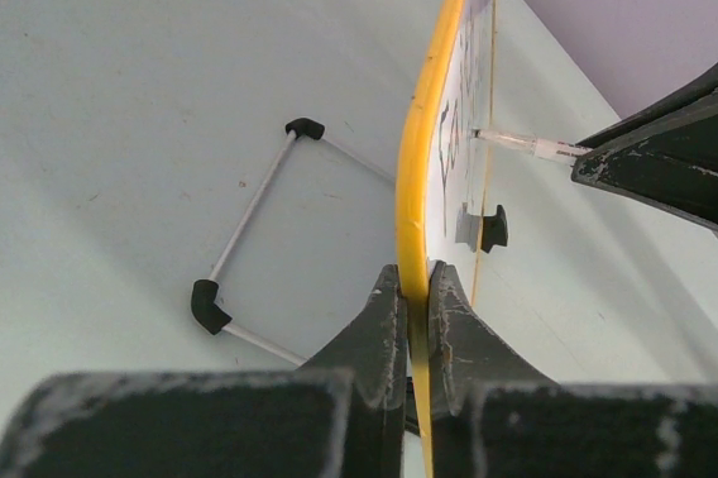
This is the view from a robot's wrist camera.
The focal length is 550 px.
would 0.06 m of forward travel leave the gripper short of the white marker Yes.
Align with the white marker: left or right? Right.
